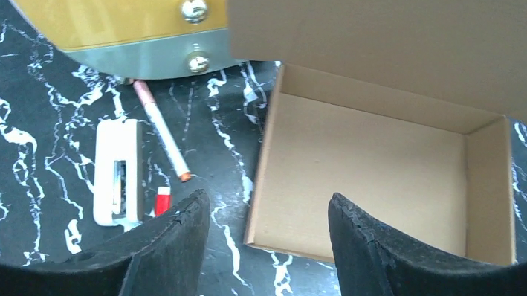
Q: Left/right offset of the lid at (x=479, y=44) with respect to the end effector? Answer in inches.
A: 5.4 in right
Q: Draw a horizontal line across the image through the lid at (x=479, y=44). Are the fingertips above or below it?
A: below
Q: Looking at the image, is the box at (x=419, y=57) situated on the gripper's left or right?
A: right
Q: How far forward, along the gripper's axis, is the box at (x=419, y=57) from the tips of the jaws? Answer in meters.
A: 0.126 m
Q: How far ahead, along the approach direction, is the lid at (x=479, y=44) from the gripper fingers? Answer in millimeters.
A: 109 mm
